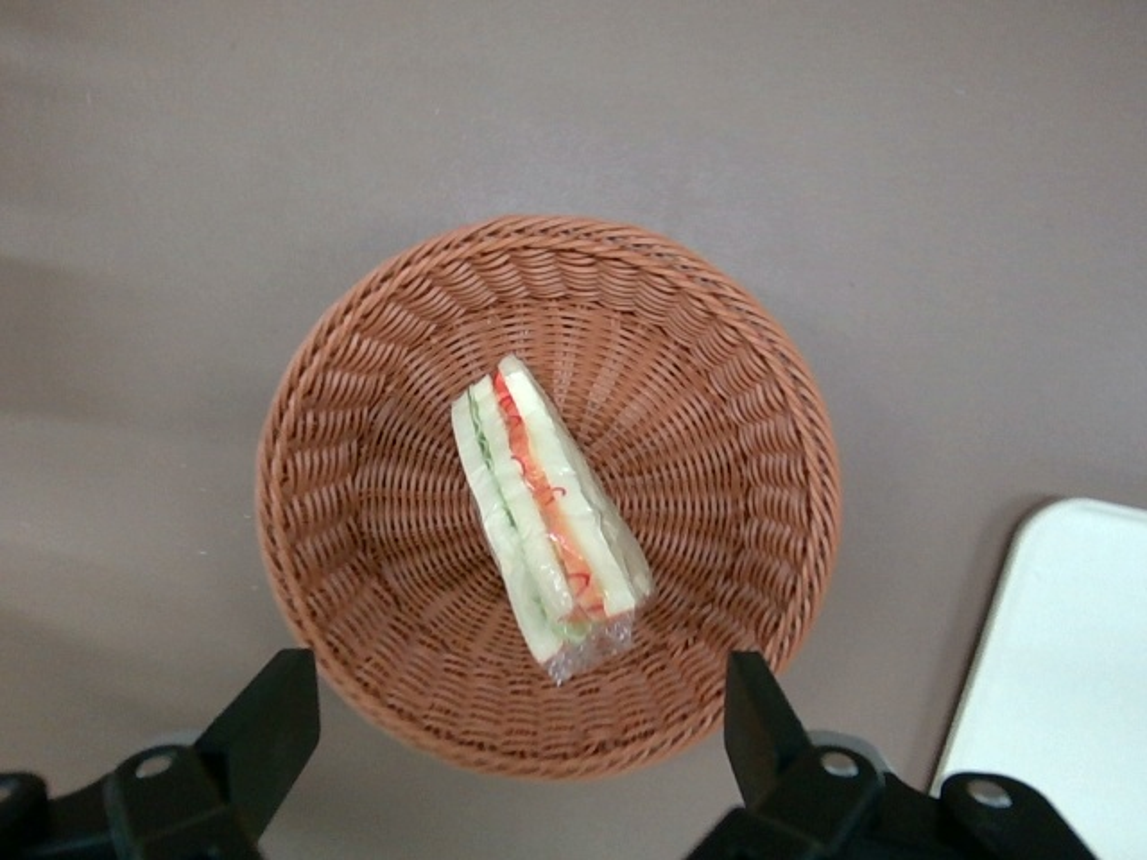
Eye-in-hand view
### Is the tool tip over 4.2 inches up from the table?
yes

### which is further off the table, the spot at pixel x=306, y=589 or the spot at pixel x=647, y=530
spot at pixel x=306, y=589

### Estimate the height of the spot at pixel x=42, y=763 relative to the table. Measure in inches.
0.0

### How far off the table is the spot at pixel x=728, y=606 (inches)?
0.9

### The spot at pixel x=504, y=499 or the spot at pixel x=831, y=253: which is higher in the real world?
spot at pixel x=504, y=499

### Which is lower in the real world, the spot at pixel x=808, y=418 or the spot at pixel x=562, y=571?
spot at pixel x=808, y=418

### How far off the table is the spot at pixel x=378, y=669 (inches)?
1.5

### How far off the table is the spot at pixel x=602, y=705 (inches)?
1.2

